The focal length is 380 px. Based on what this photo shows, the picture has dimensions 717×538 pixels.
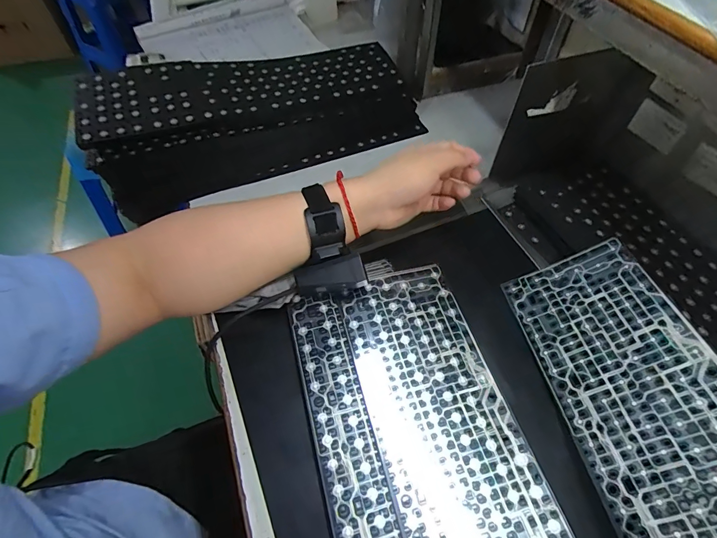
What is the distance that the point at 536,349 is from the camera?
1.246 ft

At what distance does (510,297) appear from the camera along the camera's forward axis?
1.375 feet

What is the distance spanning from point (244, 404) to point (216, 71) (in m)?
0.455

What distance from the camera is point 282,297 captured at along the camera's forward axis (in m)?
0.393

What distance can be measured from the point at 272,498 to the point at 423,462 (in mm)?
124

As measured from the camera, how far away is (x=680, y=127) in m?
0.415

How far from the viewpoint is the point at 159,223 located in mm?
369

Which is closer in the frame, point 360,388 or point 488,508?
point 488,508

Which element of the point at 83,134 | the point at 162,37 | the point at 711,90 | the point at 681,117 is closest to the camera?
the point at 711,90

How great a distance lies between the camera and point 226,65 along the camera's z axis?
547 millimetres

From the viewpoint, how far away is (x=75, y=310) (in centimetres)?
29.0

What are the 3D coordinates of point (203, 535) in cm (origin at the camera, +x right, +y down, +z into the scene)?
(-19.2, 33.0, 47.6)

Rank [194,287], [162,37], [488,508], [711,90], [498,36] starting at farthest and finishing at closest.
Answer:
[498,36] → [162,37] → [194,287] → [488,508] → [711,90]

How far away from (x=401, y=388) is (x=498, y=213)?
0.262 meters

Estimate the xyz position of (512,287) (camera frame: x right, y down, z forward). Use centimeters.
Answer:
(16.8, 2.0, 42.1)

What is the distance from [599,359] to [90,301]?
433mm

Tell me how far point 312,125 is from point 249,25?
1.193 ft

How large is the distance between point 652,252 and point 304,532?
44.6 cm

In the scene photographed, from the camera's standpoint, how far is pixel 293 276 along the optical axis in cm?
39.8

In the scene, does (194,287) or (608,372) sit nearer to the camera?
(608,372)

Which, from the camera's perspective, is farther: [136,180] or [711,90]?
[136,180]

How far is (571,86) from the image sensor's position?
0.412 meters

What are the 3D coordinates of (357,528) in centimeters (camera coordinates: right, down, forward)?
(-0.1, 19.5, 29.0)
